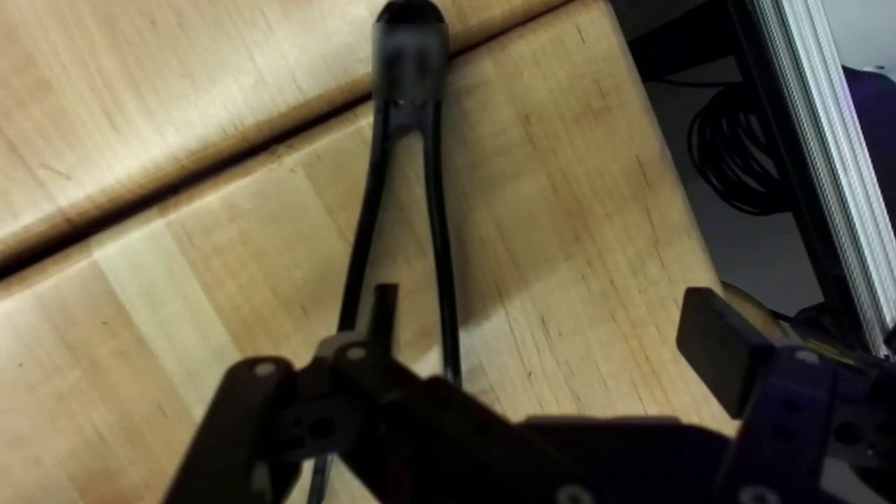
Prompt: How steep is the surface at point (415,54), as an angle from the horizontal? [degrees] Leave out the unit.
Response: 8

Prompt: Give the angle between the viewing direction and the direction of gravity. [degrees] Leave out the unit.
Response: 10

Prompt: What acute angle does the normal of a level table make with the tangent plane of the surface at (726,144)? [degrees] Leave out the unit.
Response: 51

